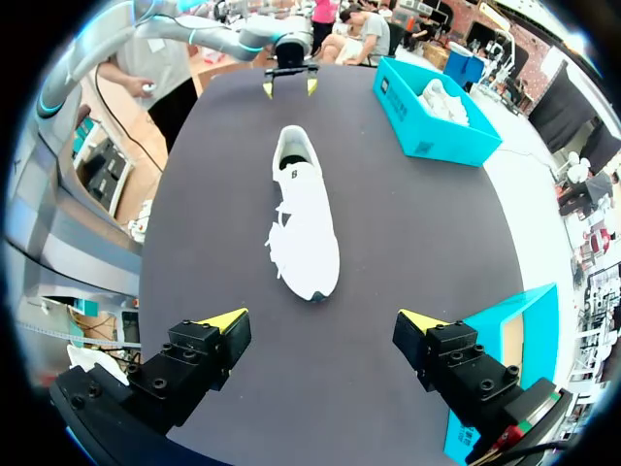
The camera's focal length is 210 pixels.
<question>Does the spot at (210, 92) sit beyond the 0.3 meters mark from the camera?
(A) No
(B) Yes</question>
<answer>(B) Yes</answer>
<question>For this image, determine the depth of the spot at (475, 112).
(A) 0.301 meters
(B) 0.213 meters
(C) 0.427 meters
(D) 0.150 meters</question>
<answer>(C) 0.427 meters</answer>
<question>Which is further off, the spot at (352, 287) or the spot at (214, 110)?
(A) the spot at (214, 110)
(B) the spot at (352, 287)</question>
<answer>(A) the spot at (214, 110)</answer>
